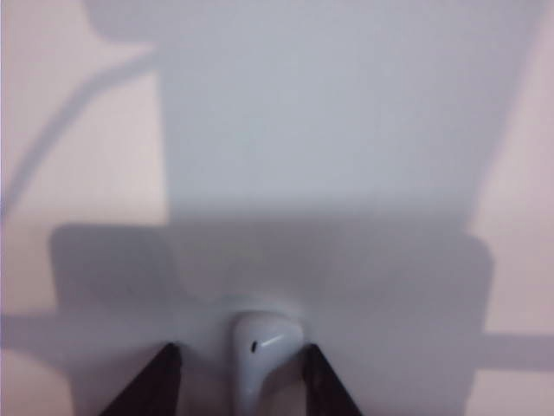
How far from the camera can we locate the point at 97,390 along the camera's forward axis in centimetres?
11.0

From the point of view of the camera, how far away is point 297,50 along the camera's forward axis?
84mm

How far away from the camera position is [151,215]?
0.312 feet

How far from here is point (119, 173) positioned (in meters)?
0.093

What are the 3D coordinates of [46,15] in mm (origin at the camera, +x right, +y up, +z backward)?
(-50, 41, -84)

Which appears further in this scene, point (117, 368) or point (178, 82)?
point (117, 368)

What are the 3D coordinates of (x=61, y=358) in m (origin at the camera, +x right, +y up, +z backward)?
(-0.060, -0.041, -0.107)

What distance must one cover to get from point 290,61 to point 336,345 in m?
0.071

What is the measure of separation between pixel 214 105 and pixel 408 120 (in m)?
0.043

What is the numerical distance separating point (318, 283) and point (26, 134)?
7.7 centimetres

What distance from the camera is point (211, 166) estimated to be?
9.1 centimetres

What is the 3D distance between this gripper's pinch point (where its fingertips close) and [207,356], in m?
0.015

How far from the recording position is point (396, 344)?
0.103 m

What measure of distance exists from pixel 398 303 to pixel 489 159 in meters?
0.041

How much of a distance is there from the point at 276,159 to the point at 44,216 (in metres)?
0.058

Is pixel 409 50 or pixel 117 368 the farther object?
pixel 117 368

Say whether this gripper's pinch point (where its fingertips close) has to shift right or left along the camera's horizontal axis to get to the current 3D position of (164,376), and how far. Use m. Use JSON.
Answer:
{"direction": "left", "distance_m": 0.017}

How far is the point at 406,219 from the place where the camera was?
93 millimetres

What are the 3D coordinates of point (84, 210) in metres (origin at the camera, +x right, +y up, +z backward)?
(-0.048, -0.001, -0.095)

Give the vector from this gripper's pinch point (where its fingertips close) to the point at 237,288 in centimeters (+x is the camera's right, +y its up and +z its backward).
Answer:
(-0.2, 1.7, -0.4)

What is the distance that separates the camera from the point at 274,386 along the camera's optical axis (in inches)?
3.98

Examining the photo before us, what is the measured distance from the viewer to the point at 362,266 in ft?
0.318

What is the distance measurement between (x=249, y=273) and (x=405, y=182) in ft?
0.143
